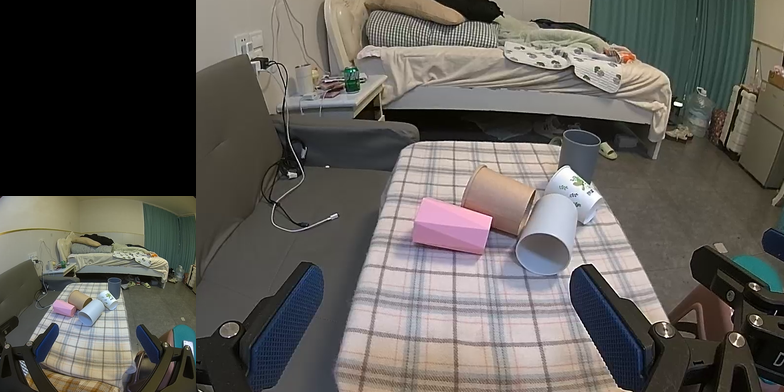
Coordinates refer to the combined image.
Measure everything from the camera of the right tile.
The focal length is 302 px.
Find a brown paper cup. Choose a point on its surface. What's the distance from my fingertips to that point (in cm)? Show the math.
Where the fingertips would meet: at (444, 259), depth ≈ 13.1 cm
Brown paper cup: at (499, 199), depth ≈ 40.6 cm
Ahead = object depth − fingertip depth = 40.6 − 13.1 = 27.5 cm
Right of the fingertips ≈ 7.3 cm
Down from the fingertips ≈ -0.9 cm
Total distance = √(ahead² + right² + down²) = √(27.5² + 7.3² + (-0.9)²) = 28.5 cm
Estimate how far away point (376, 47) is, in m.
1.617
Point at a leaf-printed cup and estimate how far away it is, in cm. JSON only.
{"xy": [575, 193], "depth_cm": 43.7}
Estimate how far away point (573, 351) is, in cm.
26.6
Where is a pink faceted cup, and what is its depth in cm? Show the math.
Location: (452, 225)
Edges: (414, 218), (487, 237)
Size in the image = √((487 − 414)² + (237 − 218)²) = 75 px
Physical size ≈ 9.6 cm
Depth = focal length × physical size ÷ size in the image = 302 × 9.6 ÷ 75 = 38.7 cm
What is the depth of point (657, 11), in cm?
236.8
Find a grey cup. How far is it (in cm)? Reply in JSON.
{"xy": [578, 152], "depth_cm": 47.9}
